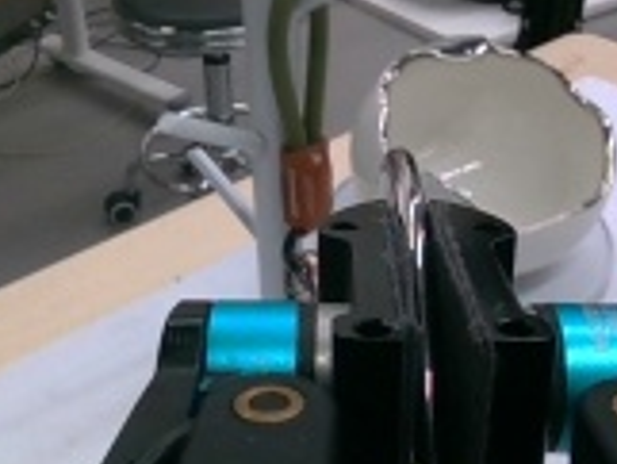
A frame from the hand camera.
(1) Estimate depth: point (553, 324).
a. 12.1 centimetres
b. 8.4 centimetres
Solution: b
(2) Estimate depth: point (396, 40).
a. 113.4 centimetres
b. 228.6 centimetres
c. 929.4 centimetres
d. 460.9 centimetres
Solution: b
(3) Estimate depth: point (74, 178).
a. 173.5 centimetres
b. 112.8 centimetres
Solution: a
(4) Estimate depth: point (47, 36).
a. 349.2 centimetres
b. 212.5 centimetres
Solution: b
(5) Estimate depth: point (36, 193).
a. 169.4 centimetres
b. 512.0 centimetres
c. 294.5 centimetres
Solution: a
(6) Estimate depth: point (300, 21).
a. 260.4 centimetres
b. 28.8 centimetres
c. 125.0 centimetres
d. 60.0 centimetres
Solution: b
